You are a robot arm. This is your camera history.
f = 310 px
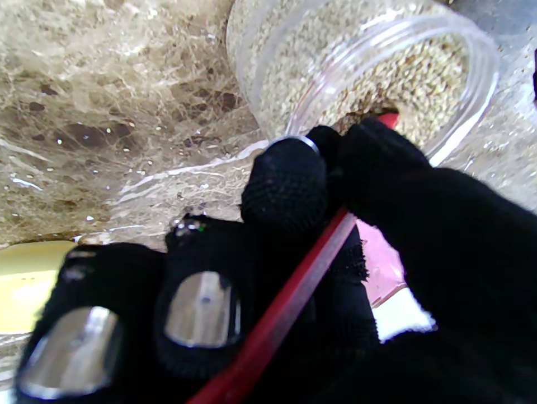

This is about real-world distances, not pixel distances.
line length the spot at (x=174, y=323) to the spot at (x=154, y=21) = 5.4 inches.
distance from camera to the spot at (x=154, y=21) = 5.5 inches.
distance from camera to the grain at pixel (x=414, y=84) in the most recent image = 4.3 inches.
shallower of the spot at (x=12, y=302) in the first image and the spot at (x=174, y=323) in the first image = The spot at (x=174, y=323) in the first image.
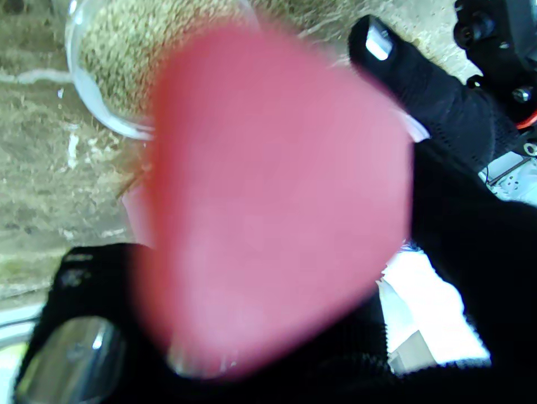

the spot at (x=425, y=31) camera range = 12.9 inches.
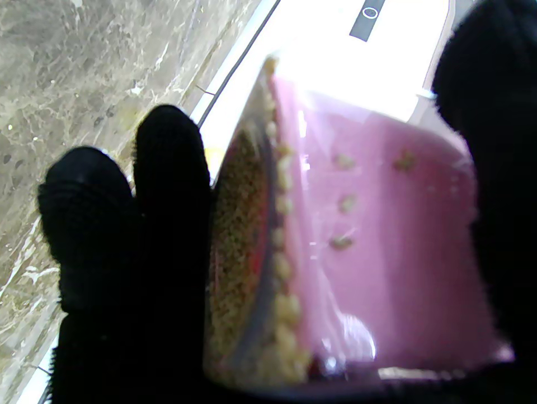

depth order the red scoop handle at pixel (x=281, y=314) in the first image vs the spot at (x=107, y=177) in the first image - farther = The spot at (x=107, y=177) in the first image.
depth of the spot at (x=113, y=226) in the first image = 9.3 inches.
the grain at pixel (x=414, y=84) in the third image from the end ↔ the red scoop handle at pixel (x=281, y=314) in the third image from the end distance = 3.6 inches.
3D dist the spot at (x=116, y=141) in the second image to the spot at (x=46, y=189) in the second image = 3.3 inches.
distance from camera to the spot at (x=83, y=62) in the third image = 8.7 inches.
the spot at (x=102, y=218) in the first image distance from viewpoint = 8.9 inches.
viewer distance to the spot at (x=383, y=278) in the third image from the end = 10.5 inches.
